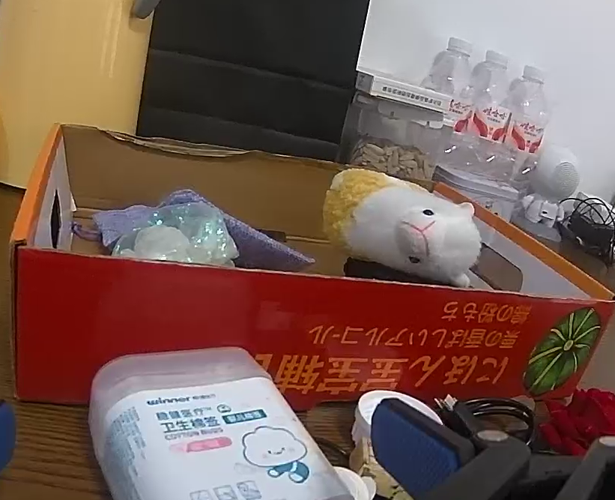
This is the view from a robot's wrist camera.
<question>How do the point at (71, 465) and the point at (439, 38) compare, which is closer to the camera?</question>
<answer>point at (71, 465)</answer>
<question>Report the depth value at the point at (244, 13). Answer in centimetres. Digits only.</question>
<answer>55.0</answer>
<question>Where along the depth axis is the point at (94, 214), counting from the camera? Answer in centimetres. Digits only.</question>
<answer>37.2</answer>
<question>Find the depth of the point at (104, 312). Answer in centimetres. Digits only.</question>
<answer>19.3</answer>
<question>How much depth separates the point at (446, 455) from the point at (8, 387)? Answer in centimetres. Digits only.</question>
<answer>9.7</answer>
<question>Checking: how far is the point at (244, 13) from the point at (8, 387)? Answer in centimetres. Digits only.</question>
<answer>46.5</answer>
